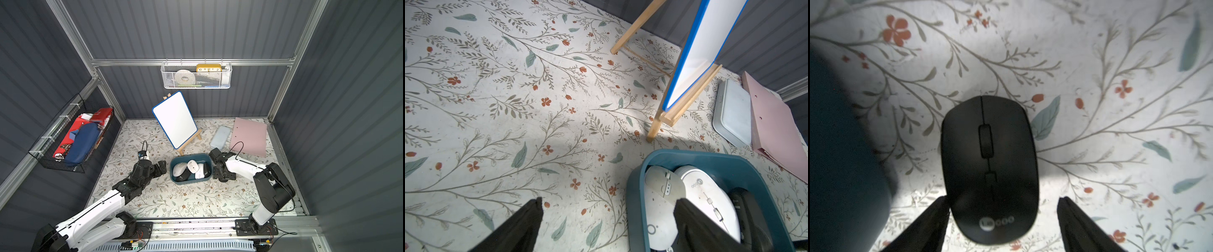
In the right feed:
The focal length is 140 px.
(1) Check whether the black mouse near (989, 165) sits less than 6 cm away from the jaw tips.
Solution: yep
